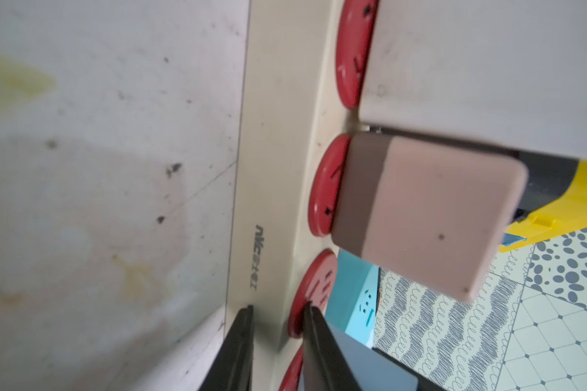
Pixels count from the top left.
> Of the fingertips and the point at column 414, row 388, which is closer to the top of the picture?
the fingertips
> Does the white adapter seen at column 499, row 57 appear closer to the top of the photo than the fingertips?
yes
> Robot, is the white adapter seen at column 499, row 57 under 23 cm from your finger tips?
yes
